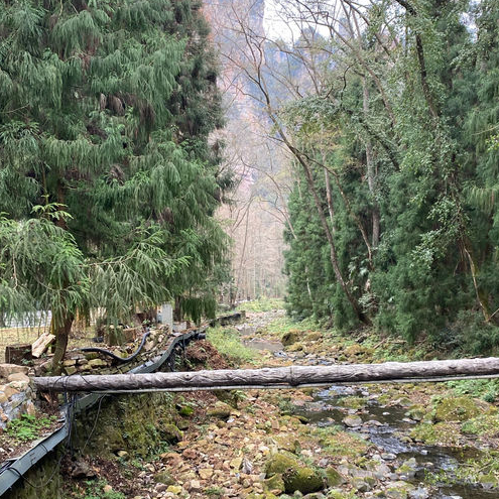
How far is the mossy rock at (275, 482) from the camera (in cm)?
550.8
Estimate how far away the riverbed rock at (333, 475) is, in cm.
584.0
